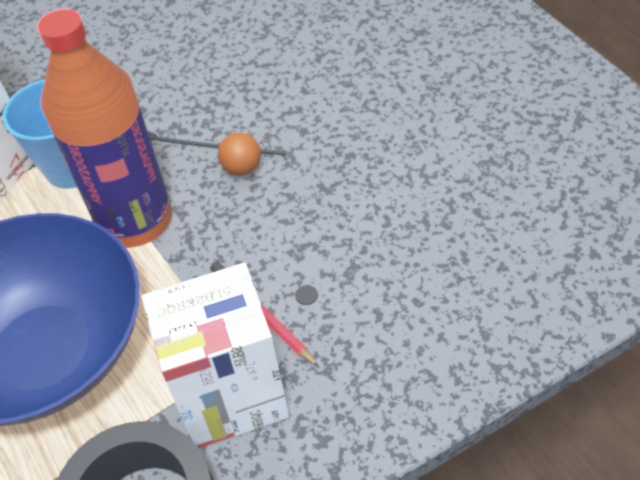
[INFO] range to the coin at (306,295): 68 centimetres.
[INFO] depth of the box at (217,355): 52 centimetres.
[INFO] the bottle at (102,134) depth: 62 centimetres.
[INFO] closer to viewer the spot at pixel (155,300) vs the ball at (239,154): The spot at pixel (155,300).
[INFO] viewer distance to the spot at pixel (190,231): 74 centimetres.
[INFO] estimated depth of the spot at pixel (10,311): 69 centimetres.
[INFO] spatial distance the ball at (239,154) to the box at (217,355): 27 centimetres.
